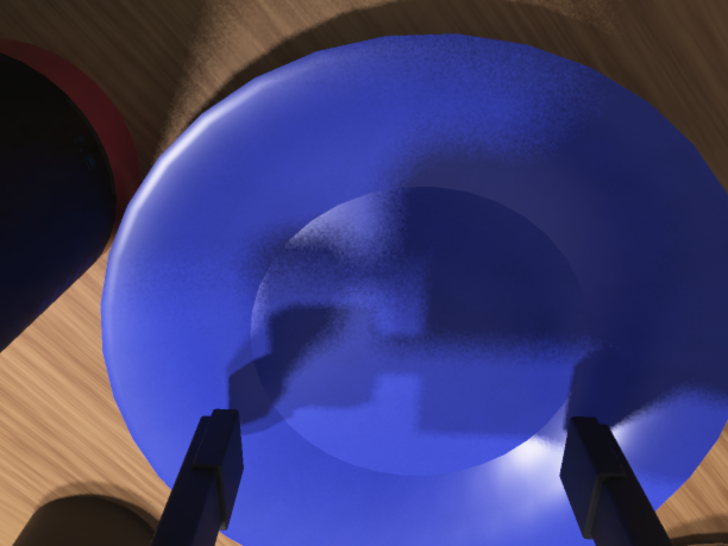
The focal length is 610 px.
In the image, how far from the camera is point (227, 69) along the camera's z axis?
14.0 cm

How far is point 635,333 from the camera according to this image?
0.156 meters

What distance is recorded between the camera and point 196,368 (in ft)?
0.536

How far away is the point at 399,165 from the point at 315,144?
20 millimetres

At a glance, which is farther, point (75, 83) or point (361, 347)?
point (361, 347)

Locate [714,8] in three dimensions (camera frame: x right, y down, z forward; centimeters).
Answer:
(7.5, -5.7, 13.2)

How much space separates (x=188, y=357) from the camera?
0.529ft

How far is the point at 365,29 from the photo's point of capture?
0.136m

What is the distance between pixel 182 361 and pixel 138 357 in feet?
0.036

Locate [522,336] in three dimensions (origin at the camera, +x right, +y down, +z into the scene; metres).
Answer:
(0.042, 0.017, 0.163)

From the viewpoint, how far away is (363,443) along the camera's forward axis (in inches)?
7.10

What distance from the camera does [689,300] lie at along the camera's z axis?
0.482 ft

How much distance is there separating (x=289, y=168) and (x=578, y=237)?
0.232ft

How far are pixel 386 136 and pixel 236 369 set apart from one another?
0.252ft

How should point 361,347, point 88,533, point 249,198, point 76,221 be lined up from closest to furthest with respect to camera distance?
point 76,221 < point 249,198 < point 361,347 < point 88,533

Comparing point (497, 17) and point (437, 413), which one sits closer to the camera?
point (497, 17)

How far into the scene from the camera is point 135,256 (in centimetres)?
14.4
